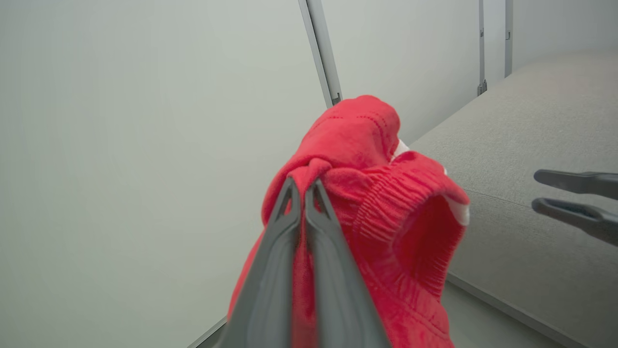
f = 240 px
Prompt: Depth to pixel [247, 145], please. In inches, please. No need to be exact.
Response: 24 in or so.

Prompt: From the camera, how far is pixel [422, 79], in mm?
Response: The camera is 1015 mm from pixel [422, 79].

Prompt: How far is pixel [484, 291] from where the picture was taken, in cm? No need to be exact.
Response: About 46 cm from the camera.

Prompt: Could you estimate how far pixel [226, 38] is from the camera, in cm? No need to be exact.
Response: About 53 cm.

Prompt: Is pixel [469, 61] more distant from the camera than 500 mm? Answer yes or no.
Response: Yes

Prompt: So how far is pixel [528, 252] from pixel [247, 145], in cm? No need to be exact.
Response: 60 cm

